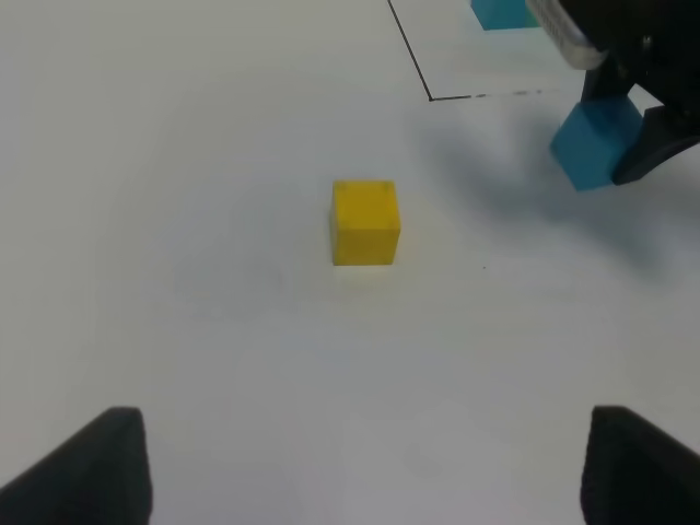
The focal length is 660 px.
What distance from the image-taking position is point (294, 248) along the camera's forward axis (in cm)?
44.7

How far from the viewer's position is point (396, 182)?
491 mm

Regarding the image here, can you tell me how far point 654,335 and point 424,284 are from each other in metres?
0.15

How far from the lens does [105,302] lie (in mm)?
411

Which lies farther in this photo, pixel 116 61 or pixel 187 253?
pixel 116 61

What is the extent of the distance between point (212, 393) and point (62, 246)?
14.8 cm

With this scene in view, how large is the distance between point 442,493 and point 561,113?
33.7 cm

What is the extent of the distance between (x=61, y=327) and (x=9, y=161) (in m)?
0.15

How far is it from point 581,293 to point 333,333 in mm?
168

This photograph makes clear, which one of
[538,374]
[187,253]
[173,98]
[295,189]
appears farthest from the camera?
[173,98]

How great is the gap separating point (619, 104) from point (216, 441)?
30.6cm

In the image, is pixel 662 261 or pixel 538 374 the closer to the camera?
pixel 538 374

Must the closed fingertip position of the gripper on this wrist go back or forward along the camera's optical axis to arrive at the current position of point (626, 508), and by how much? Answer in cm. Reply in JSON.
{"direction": "back", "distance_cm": 1.8}

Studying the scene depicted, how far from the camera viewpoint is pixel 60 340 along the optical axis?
39.3 centimetres

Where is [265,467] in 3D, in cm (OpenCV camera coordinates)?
(-4.9, 10.8, 35.7)

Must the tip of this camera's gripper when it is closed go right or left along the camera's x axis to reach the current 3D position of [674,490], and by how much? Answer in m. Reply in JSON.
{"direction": "right", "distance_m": 0.041}

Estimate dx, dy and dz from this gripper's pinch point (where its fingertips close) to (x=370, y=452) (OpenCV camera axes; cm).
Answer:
(0.4, 7.2, 24.3)

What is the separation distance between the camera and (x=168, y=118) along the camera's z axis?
51.3 centimetres

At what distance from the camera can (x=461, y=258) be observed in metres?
0.45

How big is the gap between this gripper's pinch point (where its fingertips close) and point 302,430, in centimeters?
25.7

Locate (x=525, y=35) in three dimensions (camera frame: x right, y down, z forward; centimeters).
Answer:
(15.4, -21.1, 60.9)

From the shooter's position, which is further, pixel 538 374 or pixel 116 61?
pixel 116 61

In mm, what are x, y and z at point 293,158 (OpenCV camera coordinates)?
(-47, -82, 498)

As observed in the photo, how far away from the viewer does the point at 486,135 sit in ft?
1.73

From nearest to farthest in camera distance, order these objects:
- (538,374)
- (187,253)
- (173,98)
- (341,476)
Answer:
(341,476) < (538,374) < (187,253) < (173,98)

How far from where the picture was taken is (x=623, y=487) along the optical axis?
10.6 centimetres

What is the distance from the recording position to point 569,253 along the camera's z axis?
0.46 m
